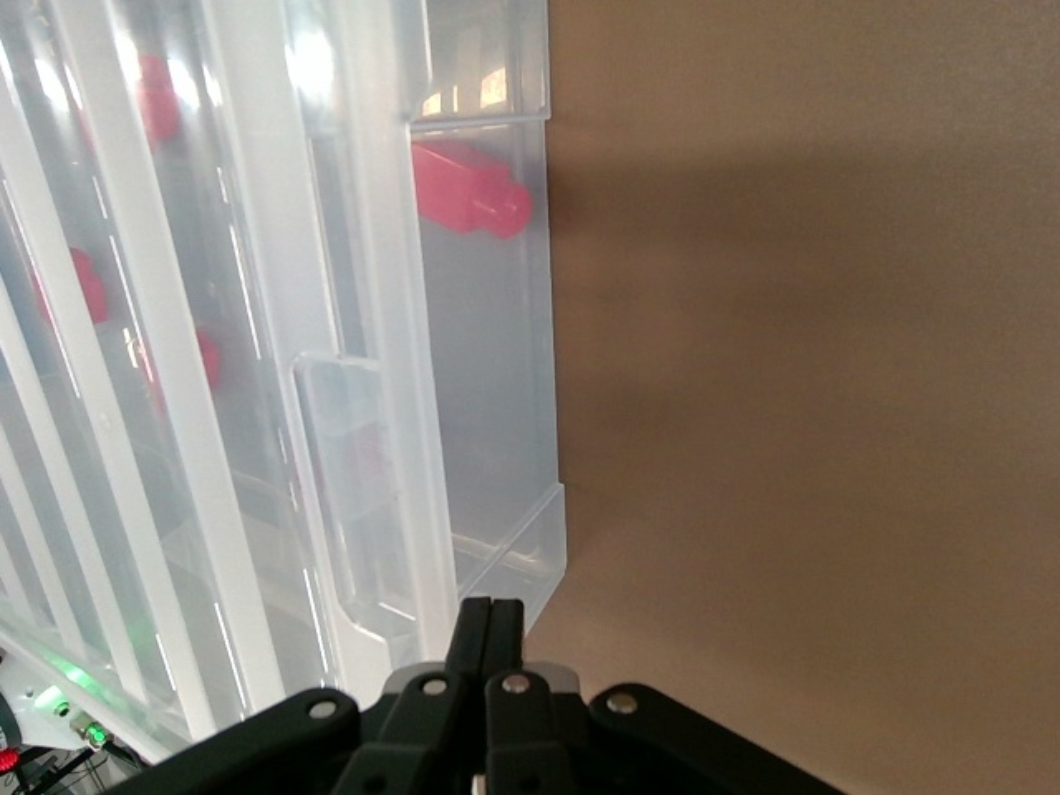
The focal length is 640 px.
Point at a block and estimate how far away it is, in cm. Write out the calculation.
Position in the image: (467, 189)
Endpoints: (459, 232), (477, 160)
Size in pixels = sqrt((477 - 459)**2 + (232 - 160)**2) = 74 px
Physical size ~ 3.2 cm
Depth = focal length * physical size / size in pixels = 640 * 3.2 / 74 = 27.7 cm
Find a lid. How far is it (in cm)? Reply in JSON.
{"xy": [356, 499], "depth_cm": 19.1}
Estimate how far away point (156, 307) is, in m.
0.19
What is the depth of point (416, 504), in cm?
18.6
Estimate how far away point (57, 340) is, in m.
0.22
